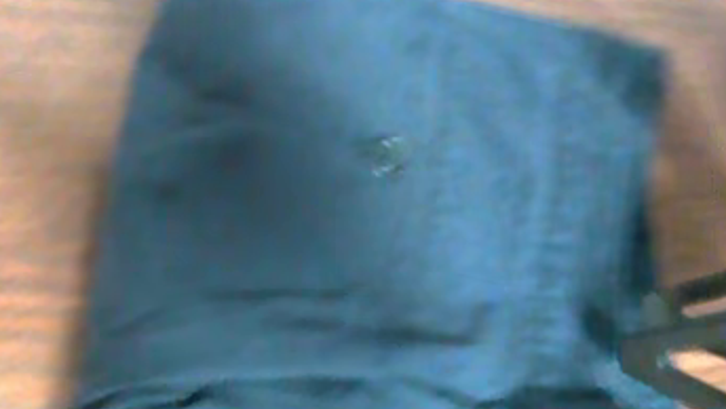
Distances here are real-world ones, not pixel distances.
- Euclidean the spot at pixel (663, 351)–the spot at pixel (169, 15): 259 mm
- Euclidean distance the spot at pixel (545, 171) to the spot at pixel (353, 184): 106 mm
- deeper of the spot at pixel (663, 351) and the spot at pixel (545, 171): the spot at pixel (545, 171)
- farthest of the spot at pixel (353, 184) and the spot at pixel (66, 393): the spot at pixel (353, 184)
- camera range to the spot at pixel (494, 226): 345 mm
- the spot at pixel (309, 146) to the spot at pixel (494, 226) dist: 100 mm
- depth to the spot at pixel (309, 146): 328 mm
